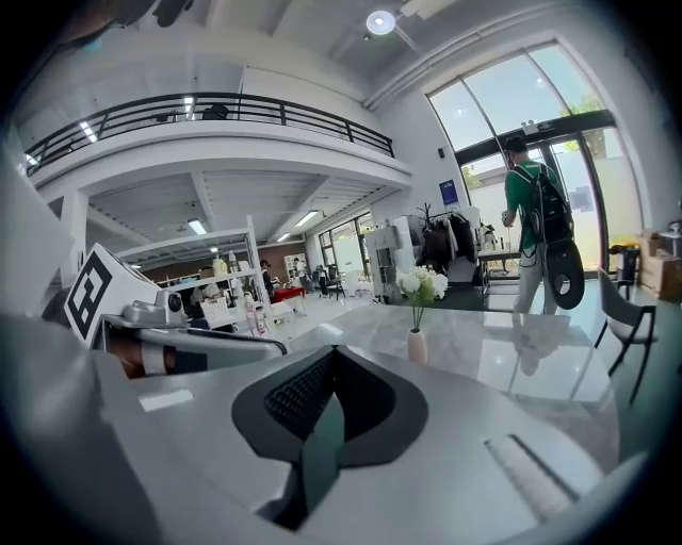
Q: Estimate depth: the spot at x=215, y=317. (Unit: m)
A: 1.290
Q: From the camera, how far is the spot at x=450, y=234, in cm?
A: 250.0
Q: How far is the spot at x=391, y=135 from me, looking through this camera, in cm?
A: 327.8
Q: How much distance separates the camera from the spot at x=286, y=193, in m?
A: 3.109
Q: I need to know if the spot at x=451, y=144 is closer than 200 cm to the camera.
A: no
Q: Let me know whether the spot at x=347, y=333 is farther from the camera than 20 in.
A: yes
